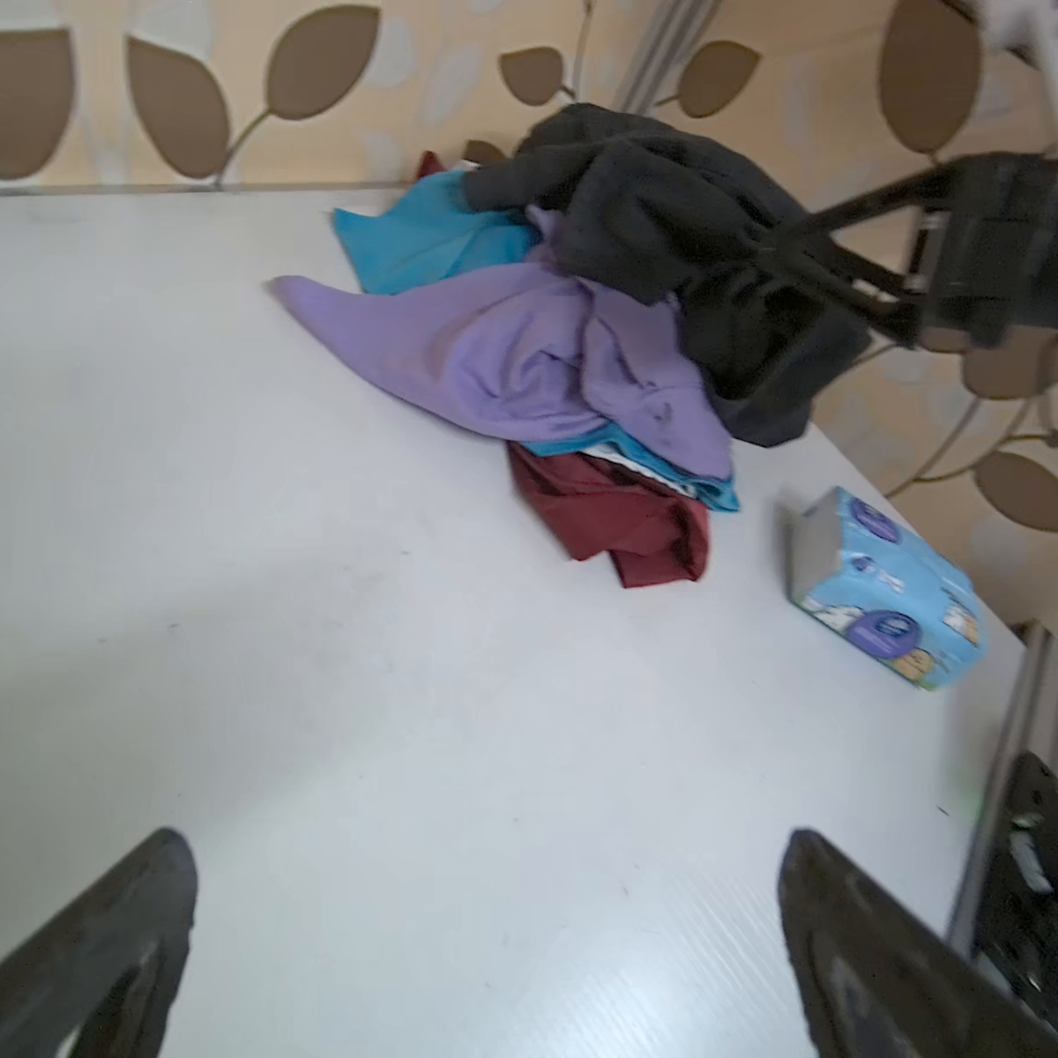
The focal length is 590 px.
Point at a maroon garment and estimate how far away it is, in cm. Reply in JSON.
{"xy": [599, 504], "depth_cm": 42.4}
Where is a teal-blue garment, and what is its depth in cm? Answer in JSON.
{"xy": [429, 240], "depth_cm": 51.0}
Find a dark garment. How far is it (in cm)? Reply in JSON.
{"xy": [676, 211], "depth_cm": 44.3}
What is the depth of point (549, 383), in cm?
42.9
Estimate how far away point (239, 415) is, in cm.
36.9
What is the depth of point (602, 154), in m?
0.45
